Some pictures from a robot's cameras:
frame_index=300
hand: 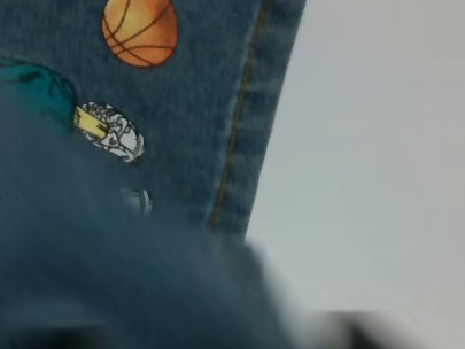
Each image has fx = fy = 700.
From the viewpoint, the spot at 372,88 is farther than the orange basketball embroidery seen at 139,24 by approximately 5.1 cm.
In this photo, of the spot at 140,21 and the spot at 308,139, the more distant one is the spot at 308,139.
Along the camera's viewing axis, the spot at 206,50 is 24.2 cm out.
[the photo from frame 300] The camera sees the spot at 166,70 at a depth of 23.6 cm.
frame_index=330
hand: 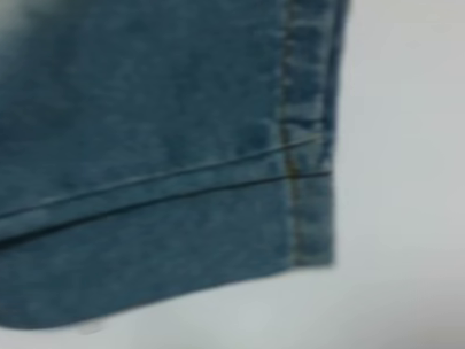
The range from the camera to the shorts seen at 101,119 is 24.5 cm.
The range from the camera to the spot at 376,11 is 28.4 cm.
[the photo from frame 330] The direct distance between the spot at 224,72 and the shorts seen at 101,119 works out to 4.9 cm.
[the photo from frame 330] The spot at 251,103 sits 26.3 cm from the camera.
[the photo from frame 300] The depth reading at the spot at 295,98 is 26.6 cm.
